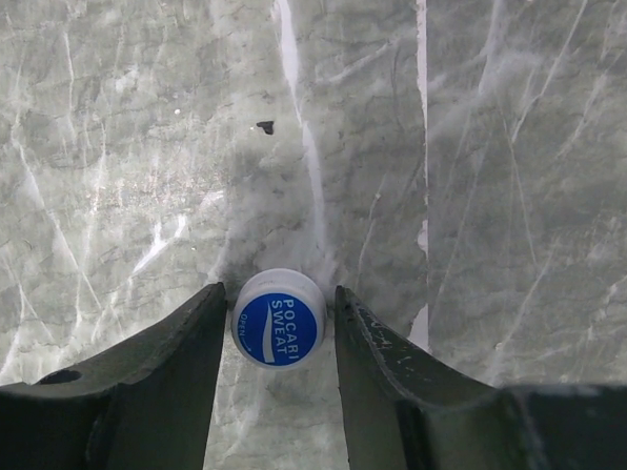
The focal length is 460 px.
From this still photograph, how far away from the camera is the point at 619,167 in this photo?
0.468 ft

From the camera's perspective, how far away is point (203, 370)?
11.4 centimetres

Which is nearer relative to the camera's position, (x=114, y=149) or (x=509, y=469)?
(x=509, y=469)

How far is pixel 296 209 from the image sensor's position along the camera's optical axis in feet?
0.481

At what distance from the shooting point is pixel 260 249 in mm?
150

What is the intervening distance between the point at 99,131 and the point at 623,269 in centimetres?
17.5

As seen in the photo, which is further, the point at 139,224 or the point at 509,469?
the point at 139,224

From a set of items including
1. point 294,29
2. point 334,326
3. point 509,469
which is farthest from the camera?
point 334,326

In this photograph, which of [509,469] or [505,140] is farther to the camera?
[505,140]

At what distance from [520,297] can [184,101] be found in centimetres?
12.6

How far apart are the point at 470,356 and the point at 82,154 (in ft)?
0.479

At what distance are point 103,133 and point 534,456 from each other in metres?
0.146

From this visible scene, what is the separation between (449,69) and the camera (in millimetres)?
137

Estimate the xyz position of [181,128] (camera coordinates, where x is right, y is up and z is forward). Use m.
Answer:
(-0.041, 0.033, 0.141)

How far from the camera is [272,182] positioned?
14.5 cm

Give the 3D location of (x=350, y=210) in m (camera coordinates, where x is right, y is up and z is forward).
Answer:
(0.012, 0.008, 0.147)

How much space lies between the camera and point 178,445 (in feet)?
0.298

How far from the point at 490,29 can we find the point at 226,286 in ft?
0.372

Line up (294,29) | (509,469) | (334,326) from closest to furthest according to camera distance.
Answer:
(509,469) → (294,29) → (334,326)

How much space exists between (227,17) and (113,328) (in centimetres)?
11.0

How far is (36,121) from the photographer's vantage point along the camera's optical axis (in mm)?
141

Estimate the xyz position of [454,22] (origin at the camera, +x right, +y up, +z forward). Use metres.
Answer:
(0.041, 0.062, 0.134)

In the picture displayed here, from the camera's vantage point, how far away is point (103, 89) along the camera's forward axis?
0.139 m
